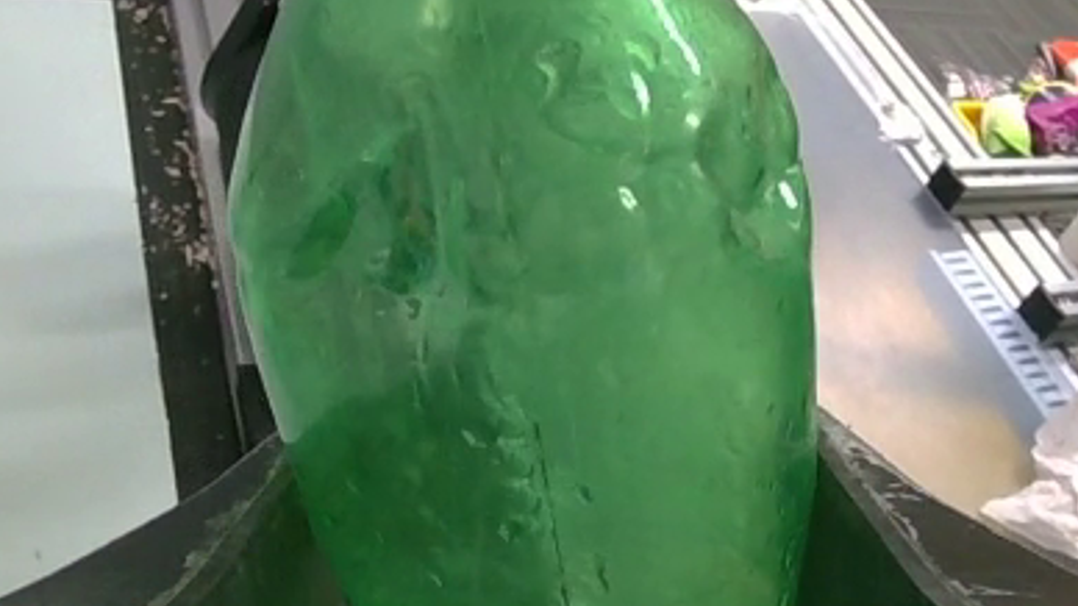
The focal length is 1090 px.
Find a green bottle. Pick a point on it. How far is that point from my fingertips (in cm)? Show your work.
Where the fingertips would meet: pixel (571, 424), depth ≈ 14.9 cm
Green bottle: pixel (523, 201), depth ≈ 9.5 cm
Ahead = object depth − fingertip depth = 9.5 − 14.9 = -5.4 cm
Right of the fingertips ≈ -0.3 cm
Down from the fingertips ≈ -2.6 cm
Distance = √(ahead² + right² + down²) = √((-5.4)² + (-0.3)² + (-2.6)²) = 6.0 cm
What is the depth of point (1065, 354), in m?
0.72
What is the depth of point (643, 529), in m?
0.11
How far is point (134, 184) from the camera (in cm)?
59.0
